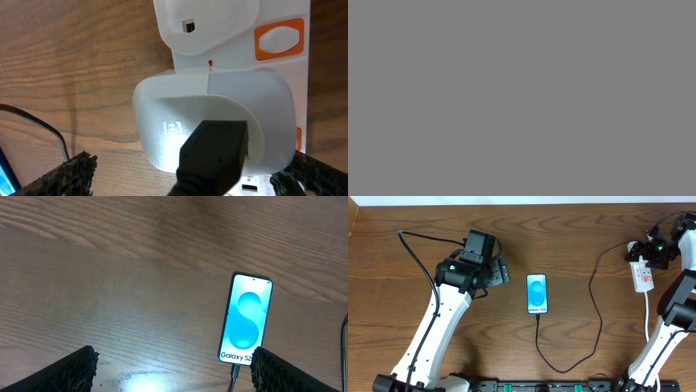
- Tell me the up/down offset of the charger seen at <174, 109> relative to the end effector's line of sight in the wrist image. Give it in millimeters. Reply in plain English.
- Around 38 mm up, I think.
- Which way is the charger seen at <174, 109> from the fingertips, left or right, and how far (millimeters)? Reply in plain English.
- I'd say 1 mm right.
